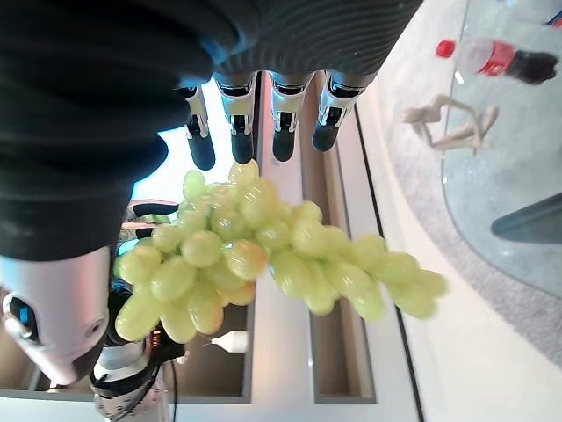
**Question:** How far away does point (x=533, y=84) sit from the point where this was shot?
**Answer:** 53cm.

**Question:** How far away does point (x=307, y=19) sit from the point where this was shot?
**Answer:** 6cm.

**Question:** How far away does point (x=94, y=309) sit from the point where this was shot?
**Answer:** 11cm.

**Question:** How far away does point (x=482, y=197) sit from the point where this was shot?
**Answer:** 65cm.

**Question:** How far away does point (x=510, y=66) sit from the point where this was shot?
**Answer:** 49cm.

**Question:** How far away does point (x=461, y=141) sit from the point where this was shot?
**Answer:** 67cm.

